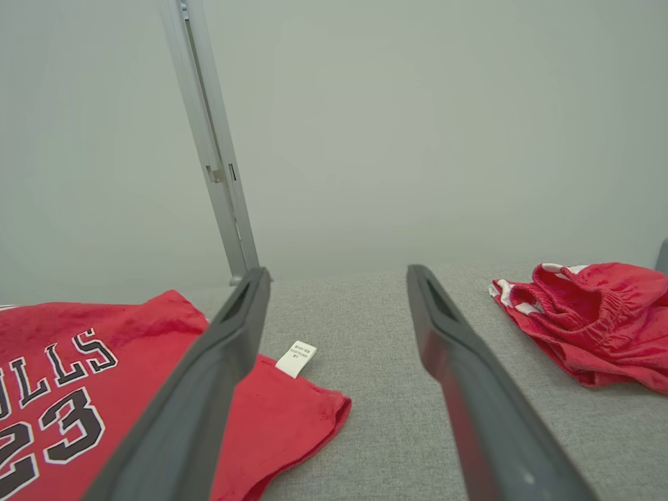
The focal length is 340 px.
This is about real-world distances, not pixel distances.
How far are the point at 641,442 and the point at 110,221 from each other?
921 millimetres

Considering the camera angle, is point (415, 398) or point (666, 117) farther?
point (666, 117)

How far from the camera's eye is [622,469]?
0.21 meters

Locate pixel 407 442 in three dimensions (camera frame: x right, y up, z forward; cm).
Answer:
(5.1, -13.3, 23.8)

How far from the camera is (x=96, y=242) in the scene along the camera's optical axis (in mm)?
786

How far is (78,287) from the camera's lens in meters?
0.83

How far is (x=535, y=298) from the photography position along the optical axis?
0.35 m

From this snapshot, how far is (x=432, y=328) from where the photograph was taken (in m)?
0.09

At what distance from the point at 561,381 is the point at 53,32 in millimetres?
959

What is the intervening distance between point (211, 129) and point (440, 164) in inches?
18.75

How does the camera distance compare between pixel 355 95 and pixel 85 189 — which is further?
pixel 85 189

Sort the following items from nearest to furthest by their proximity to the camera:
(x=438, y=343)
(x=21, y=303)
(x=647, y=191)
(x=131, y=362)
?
(x=438, y=343) → (x=131, y=362) → (x=647, y=191) → (x=21, y=303)

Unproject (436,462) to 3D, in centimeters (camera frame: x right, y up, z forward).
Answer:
(6.7, -13.9, 22.3)

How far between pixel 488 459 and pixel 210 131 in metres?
0.74

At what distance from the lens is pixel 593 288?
0.29 meters

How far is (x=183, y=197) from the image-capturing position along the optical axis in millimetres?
743

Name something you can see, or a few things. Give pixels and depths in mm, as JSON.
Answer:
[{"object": "jersey", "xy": [53, 362], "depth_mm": 327}]

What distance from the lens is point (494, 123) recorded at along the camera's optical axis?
2.227 ft
